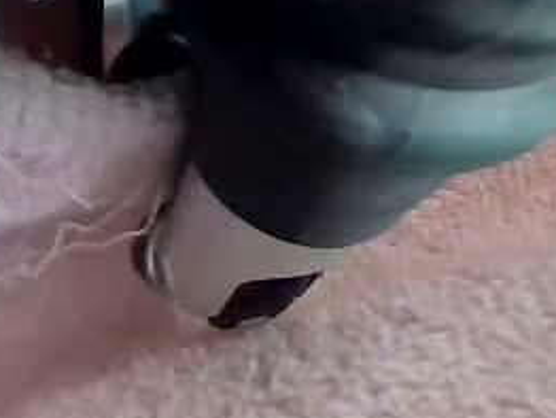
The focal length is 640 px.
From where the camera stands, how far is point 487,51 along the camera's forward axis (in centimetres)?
6.7

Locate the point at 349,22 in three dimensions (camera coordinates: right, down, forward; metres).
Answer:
(0.007, -0.019, 0.063)

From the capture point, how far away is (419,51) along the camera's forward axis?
66 millimetres

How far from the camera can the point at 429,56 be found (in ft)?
0.221

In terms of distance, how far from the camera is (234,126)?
81 millimetres

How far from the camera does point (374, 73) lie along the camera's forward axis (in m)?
0.071

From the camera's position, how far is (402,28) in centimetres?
6.3

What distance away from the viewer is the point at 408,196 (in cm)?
8.5

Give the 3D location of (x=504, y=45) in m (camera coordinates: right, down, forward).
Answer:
(0.023, -0.017, 0.067)

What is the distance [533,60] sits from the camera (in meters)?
0.070

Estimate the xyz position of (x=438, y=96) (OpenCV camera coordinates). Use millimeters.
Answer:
(18, -13, 73)

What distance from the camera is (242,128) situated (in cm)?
8.1
